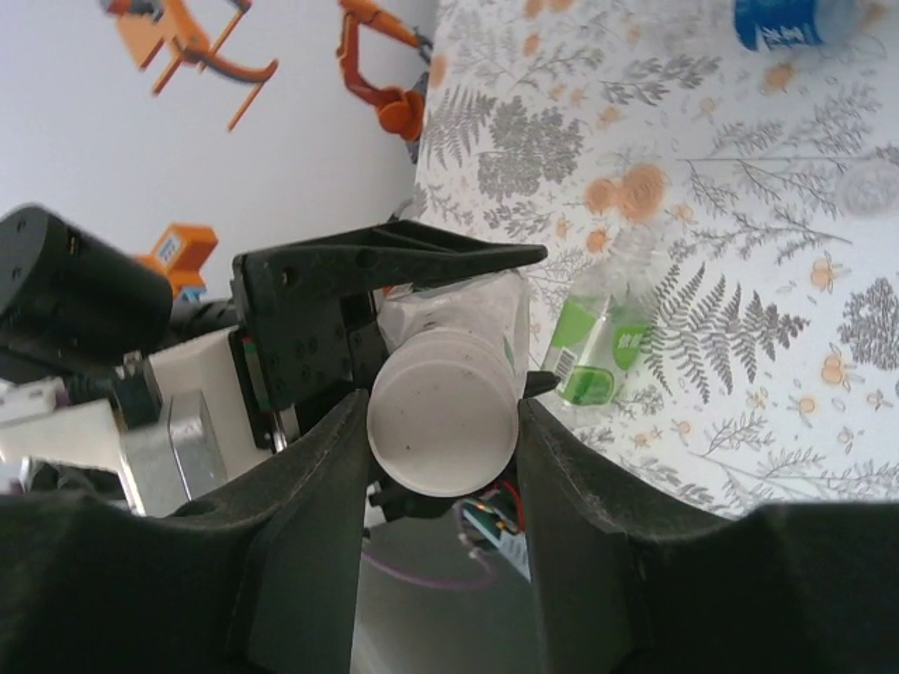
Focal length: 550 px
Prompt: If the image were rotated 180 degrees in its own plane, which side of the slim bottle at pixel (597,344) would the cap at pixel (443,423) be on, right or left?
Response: right

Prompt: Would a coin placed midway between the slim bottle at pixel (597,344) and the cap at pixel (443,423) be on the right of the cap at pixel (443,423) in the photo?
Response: yes

